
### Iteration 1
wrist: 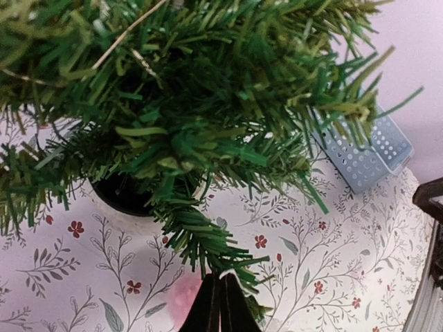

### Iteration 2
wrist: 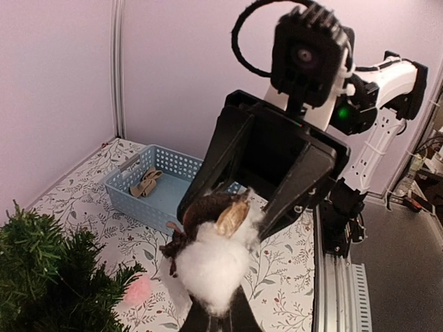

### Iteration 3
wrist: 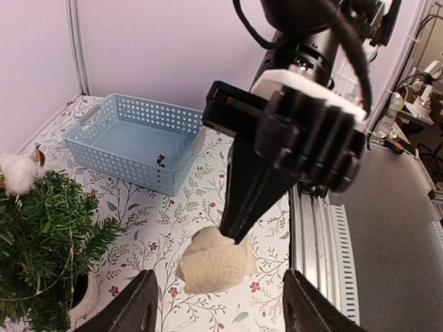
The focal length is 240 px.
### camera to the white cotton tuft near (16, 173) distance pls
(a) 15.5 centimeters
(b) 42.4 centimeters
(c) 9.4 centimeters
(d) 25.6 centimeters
a

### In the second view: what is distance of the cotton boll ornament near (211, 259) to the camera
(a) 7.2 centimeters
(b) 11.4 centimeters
a

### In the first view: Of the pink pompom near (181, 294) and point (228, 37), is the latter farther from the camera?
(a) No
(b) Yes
a

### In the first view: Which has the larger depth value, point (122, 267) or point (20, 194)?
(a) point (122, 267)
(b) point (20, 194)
a

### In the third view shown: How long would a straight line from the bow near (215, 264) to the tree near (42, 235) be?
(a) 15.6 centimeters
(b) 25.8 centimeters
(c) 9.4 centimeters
a

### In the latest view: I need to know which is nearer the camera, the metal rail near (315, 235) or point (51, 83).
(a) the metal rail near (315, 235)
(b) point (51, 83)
a

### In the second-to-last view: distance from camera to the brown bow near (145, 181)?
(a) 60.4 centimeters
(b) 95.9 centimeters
a

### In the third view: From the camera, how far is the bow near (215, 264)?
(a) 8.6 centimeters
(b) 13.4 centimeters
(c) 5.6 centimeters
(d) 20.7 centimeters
b

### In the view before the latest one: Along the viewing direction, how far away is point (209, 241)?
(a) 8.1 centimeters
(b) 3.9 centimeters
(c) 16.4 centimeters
a

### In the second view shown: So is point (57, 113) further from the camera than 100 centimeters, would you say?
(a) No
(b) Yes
a

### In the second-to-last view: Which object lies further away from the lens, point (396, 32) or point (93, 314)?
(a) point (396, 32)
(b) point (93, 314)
a

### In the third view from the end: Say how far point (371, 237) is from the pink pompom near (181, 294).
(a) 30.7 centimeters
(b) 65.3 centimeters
a

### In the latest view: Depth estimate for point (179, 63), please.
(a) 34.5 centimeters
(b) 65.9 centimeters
b

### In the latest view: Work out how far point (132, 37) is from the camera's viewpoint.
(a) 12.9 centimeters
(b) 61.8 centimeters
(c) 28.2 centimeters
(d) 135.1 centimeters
b

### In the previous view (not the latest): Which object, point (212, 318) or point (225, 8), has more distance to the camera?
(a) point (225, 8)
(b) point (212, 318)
a

